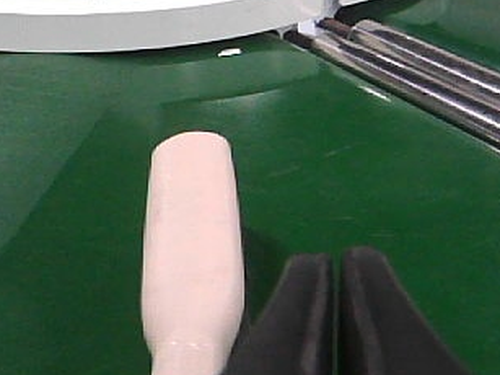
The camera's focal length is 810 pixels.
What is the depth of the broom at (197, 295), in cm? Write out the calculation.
Physical span ≈ 4.1 cm
Edge pixels: (140, 293), (243, 297)
Apparent span = √((243 - 140)² + (297 - 293)²) = 103 px
Distance = focal length × physical span / apparent span = 810 × 4.1 / 103 = 32.2 cm
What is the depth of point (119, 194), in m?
0.472
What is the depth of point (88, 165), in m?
0.501
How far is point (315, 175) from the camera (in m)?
0.485
